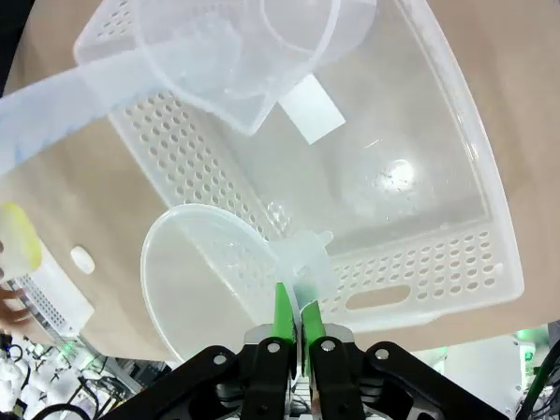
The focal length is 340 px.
Pixel (44, 114) or pixel (545, 67), which one's closer?
[1] pixel (44, 114) [2] pixel (545, 67)
Answer:
[1]
Pixel (385, 31) or pixel (281, 220), which one's closer?
[1] pixel (385, 31) [2] pixel (281, 220)
Answer:
[1]
If I'm looking through this camera, how far away is pixel (296, 63)?
[1] 10.6 centimetres [2] 23.1 centimetres [3] 7.2 centimetres [4] 15.7 centimetres
Answer:
[2]
